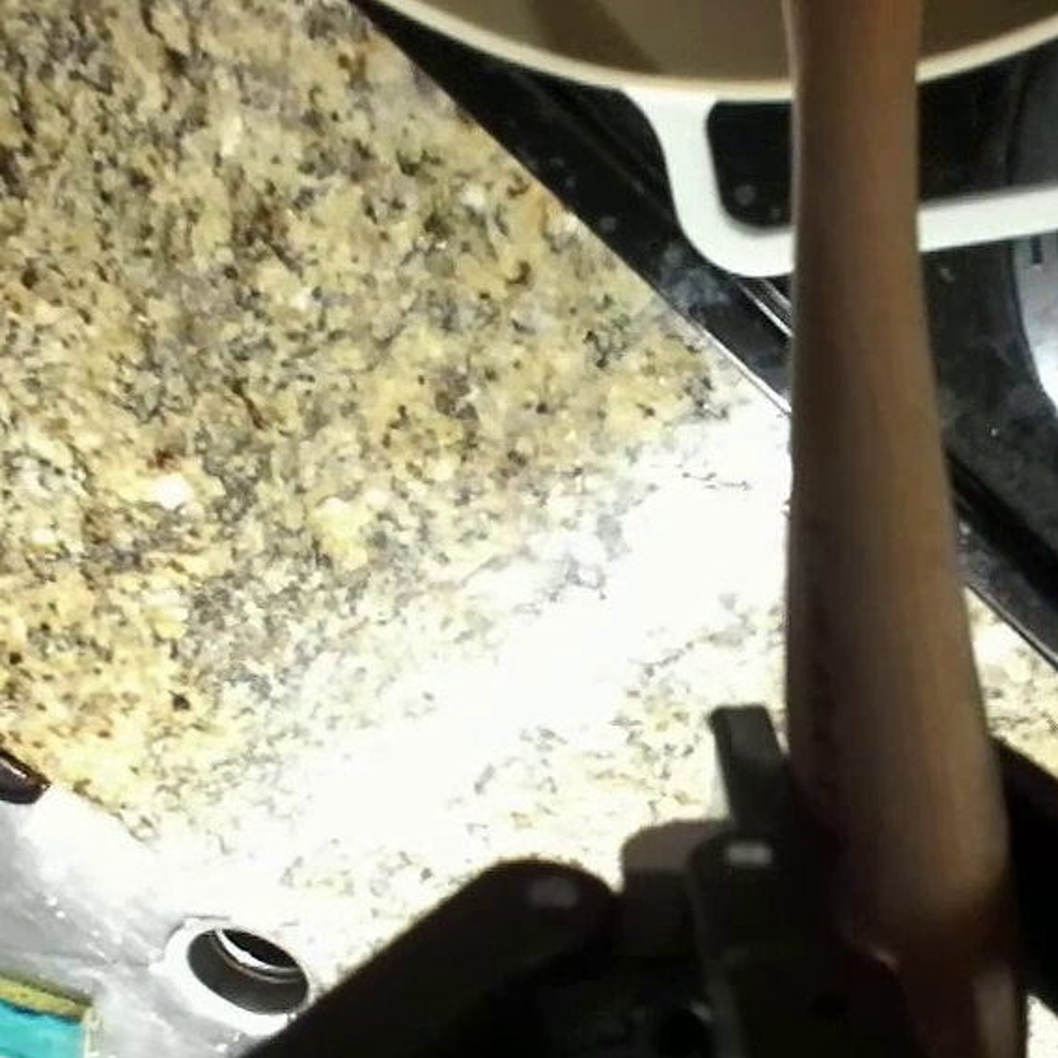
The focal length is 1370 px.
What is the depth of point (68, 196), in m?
0.447
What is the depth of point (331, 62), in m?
0.405
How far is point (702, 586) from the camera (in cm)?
49.3
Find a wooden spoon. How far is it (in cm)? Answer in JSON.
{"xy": [889, 739], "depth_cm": 14.2}
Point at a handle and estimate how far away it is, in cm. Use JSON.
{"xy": [1014, 211], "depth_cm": 23.2}
